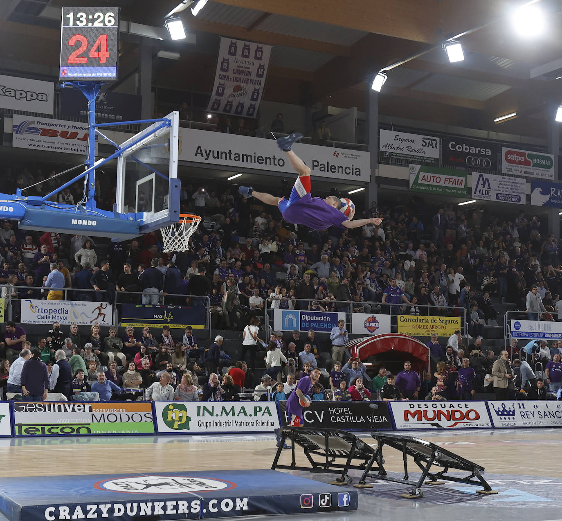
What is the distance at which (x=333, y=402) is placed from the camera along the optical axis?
1695 cm

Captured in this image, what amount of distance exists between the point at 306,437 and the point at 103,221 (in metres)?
4.65

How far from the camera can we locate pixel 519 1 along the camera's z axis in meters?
20.9

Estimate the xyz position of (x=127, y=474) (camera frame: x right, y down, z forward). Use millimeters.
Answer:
(-1994, 2779, 8953)

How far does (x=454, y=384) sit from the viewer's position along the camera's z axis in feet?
66.6

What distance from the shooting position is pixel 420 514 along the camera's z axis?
805 centimetres

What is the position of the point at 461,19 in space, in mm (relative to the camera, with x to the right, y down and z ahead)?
(5828, -7805, 22250)

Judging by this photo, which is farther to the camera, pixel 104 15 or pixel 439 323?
pixel 439 323

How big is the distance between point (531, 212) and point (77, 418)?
26.9 metres

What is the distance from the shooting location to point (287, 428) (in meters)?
10.7

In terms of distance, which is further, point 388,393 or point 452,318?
point 452,318

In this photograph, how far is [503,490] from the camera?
986 cm

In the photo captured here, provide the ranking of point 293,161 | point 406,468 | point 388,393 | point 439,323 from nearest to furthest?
1. point 293,161
2. point 406,468
3. point 388,393
4. point 439,323

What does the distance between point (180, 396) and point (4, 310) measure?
5119 mm

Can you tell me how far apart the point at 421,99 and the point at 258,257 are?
14.4 meters

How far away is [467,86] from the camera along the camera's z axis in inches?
1297

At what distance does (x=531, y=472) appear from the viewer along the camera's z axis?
38.9 ft

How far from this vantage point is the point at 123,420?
1587cm

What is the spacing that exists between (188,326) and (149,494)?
464 inches

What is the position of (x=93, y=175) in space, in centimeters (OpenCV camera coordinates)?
(-303, -137, 1116)

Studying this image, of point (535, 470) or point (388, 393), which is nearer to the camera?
point (535, 470)

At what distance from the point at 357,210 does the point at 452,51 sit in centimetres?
1096

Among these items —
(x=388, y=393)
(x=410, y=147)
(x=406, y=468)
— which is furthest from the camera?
(x=410, y=147)
